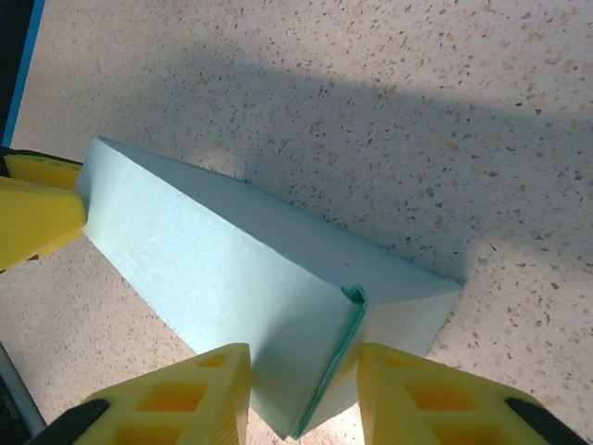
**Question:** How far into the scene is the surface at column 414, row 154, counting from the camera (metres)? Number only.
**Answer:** 0.184

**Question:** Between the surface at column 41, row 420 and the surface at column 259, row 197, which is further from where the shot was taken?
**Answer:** surface at column 41, row 420

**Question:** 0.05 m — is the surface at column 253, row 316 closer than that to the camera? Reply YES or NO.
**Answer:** NO.

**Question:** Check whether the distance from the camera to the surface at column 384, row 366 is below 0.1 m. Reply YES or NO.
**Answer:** YES.

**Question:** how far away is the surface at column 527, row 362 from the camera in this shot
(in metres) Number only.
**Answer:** 0.148

